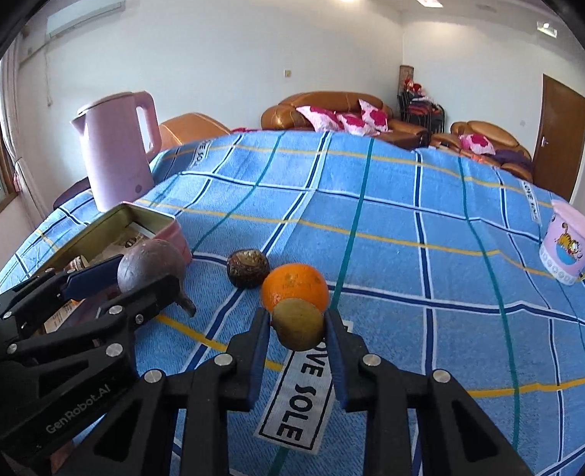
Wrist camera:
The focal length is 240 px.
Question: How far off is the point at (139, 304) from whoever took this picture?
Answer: 9.5 cm

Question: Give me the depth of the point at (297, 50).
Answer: 213.2 cm

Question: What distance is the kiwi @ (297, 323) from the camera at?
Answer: 10.5 cm

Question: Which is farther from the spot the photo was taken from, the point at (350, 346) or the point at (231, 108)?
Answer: the point at (231, 108)

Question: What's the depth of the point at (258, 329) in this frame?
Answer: 9.7 cm

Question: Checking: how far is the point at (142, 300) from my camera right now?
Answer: 9.8 cm

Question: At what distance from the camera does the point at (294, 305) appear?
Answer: 11.0 cm

